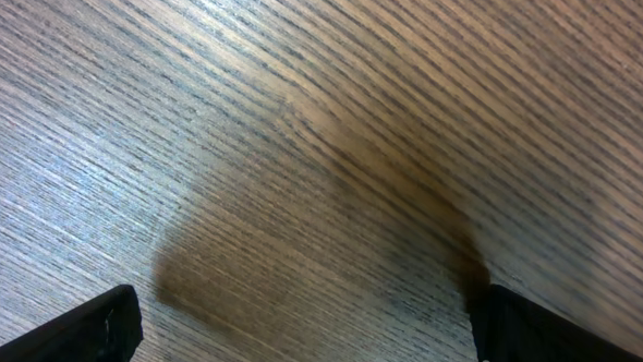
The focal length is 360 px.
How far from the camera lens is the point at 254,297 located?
10.2cm

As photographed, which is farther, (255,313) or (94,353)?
(255,313)

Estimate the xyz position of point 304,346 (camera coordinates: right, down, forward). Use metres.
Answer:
(-0.005, 0.049, 0.106)

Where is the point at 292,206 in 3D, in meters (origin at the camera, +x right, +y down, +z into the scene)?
(-0.008, 0.007, 0.095)

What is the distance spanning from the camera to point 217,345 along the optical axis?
0.107 meters

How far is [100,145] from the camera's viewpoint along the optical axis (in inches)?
3.65

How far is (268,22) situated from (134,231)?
0.221ft

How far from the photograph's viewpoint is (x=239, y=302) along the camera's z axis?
0.103 m

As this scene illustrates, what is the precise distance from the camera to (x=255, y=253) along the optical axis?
0.324 ft

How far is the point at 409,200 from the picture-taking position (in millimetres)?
93

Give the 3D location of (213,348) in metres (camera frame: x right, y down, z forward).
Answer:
(-0.033, 0.051, 0.107)

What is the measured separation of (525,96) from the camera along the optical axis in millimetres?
87

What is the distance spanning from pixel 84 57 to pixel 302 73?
5.6cm

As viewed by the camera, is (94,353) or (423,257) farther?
(423,257)

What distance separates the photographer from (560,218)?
0.094 meters

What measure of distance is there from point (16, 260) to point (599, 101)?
0.540 ft

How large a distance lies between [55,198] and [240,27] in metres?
0.071

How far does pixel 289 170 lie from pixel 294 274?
30 mm

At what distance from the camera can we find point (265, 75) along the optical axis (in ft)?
0.286

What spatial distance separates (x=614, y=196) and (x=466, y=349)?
0.057 meters
